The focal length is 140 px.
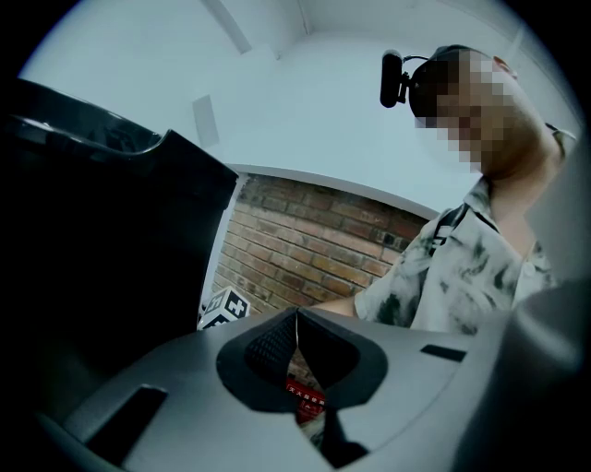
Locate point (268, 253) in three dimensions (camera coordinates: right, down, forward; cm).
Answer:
(-12.5, 8.0, 61.6)

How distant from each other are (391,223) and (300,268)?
1.345 feet

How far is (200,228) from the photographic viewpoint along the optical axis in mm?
89

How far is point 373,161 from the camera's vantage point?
371mm

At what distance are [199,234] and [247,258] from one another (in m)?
0.587

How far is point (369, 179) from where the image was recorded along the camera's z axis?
1.223 ft

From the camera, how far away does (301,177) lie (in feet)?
1.622

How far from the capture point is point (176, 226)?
0.238 ft

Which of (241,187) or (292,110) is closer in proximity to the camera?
(292,110)

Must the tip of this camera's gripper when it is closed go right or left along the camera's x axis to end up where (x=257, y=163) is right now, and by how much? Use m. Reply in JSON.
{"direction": "left", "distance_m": 0.158}

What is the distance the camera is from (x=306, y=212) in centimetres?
58.4

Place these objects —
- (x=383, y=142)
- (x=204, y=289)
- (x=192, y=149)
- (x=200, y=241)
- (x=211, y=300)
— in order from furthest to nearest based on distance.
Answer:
(x=204, y=289) > (x=383, y=142) > (x=211, y=300) > (x=200, y=241) > (x=192, y=149)

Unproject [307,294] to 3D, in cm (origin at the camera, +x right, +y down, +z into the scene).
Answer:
(4.9, 24.1, 54.8)

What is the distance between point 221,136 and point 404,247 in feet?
2.958

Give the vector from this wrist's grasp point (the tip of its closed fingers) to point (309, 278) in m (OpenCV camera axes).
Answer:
(0.048, 0.121, 0.443)

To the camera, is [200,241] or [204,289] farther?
[204,289]

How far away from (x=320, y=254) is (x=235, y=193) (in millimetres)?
537

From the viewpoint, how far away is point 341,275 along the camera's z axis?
0.520 m

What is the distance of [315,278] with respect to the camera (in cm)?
54.7

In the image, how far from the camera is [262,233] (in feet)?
2.082

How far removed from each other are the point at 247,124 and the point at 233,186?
1.999 feet

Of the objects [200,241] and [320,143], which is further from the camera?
[320,143]

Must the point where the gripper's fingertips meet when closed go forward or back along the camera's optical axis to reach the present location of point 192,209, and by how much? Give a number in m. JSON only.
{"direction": "back", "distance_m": 0.031}

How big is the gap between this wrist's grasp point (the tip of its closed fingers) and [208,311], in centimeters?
22.7

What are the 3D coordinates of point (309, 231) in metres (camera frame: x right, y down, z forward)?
(0.057, -0.019, 0.572)

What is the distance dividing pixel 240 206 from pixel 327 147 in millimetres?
501

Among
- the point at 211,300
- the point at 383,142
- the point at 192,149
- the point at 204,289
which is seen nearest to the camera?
the point at 192,149
